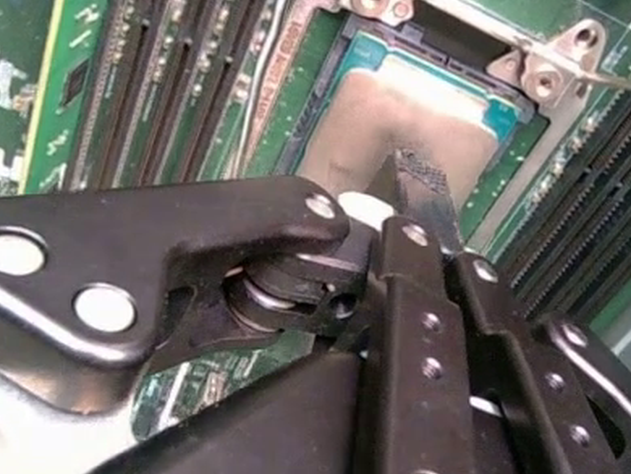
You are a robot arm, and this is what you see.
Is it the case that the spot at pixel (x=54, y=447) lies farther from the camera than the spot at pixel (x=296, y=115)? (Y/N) N
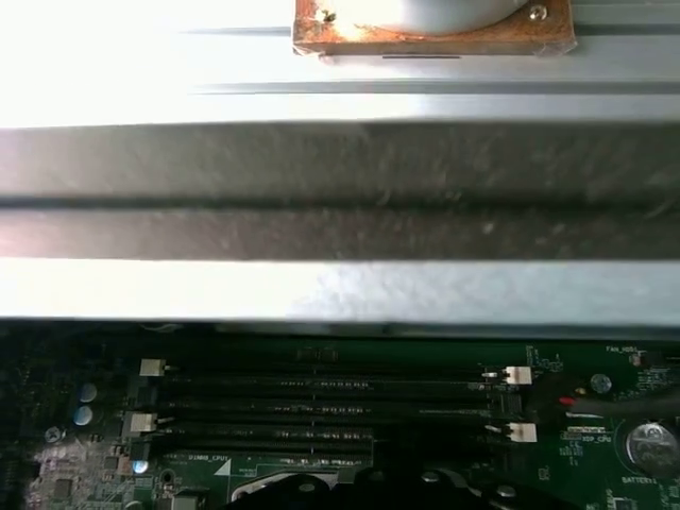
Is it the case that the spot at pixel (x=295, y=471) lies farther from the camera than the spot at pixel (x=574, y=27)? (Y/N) N
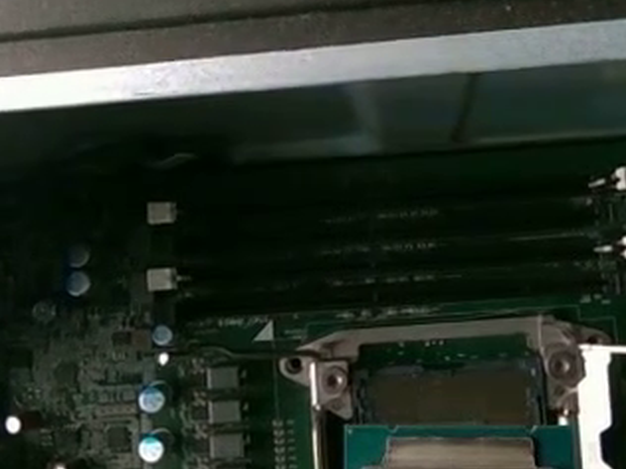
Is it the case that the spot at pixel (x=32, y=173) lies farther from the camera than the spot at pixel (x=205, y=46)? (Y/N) Y
